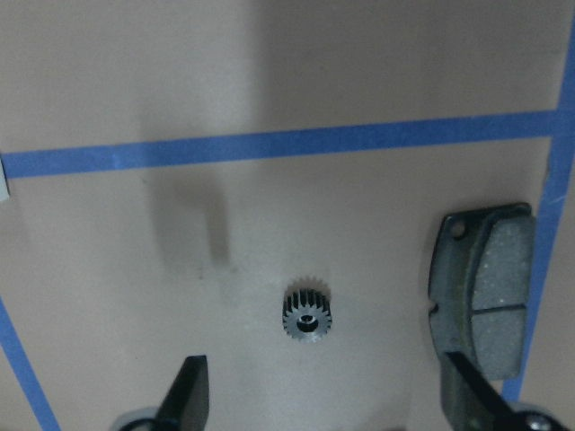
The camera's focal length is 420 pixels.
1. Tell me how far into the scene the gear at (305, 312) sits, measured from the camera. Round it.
About 7 inches from the camera.
